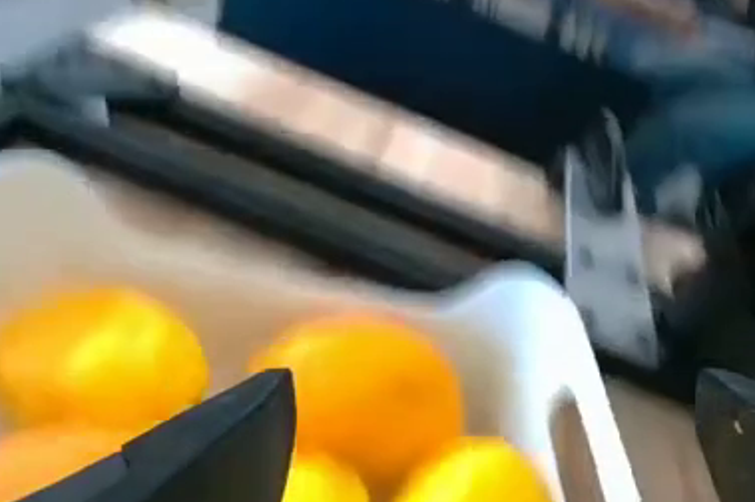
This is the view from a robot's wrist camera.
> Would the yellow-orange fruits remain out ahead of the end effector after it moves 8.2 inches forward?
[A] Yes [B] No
B
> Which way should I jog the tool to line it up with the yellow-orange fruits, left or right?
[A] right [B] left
B
